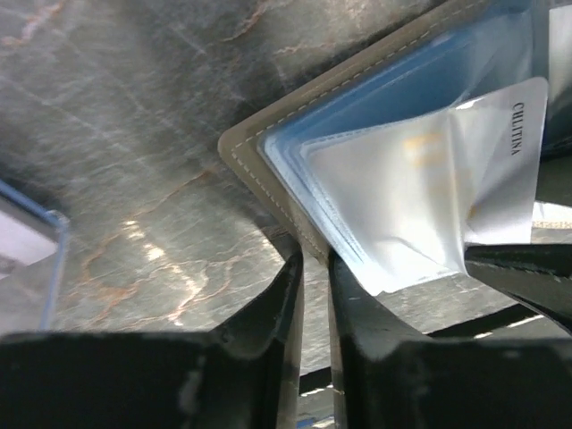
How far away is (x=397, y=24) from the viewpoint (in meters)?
0.088

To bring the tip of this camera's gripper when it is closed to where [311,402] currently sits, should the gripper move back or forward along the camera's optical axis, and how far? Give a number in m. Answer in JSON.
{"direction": "forward", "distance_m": 0.131}

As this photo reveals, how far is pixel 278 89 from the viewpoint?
96mm

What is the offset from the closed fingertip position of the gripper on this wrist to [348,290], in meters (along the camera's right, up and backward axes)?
(0.005, -0.002, 0.045)

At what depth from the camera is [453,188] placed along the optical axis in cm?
11.4

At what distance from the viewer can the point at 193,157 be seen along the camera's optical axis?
107 millimetres

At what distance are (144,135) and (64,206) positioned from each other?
3.4 centimetres

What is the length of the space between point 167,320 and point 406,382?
0.481ft

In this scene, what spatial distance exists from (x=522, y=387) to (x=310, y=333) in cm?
17.7

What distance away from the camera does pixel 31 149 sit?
9.8 centimetres

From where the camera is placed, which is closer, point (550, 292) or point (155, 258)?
point (550, 292)

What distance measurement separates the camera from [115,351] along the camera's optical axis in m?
0.034

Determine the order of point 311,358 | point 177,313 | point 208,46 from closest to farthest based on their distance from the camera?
point 208,46, point 177,313, point 311,358

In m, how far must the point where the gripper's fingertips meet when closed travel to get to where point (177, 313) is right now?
0.061

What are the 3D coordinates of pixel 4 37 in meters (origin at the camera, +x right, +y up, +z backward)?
(-0.054, 0.034, -0.080)

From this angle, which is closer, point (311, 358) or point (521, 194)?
point (521, 194)

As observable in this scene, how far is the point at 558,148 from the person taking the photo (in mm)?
106

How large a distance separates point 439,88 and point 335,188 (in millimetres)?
37

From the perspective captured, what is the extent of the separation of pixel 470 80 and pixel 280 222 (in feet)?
0.232

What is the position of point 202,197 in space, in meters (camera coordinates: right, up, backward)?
(-0.025, 0.005, -0.118)

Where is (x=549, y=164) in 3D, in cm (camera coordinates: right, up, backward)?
(7.9, 1.5, -10.8)

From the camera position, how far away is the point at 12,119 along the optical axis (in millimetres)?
92

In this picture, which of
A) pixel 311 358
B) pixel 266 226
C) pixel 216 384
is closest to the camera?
pixel 216 384

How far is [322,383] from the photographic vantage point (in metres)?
0.263

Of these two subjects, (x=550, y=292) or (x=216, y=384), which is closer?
(x=216, y=384)

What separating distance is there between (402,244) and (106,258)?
0.322 feet

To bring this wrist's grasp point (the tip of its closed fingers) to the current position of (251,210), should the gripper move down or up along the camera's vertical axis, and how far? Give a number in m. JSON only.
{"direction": "up", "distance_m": 0.020}
